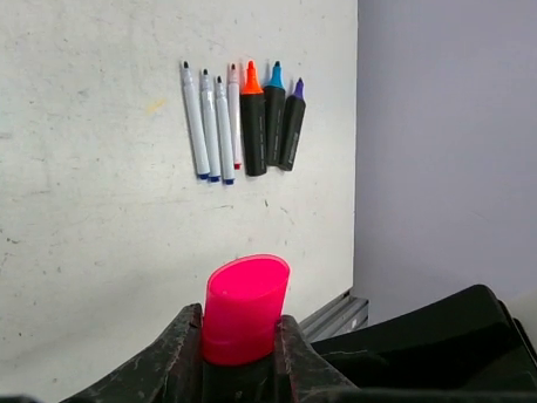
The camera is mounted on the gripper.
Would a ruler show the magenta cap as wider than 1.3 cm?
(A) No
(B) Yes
B
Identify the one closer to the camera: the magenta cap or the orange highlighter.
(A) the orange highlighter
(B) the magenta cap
B
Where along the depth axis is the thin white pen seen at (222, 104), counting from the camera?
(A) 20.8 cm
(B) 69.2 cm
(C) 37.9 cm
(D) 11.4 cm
C
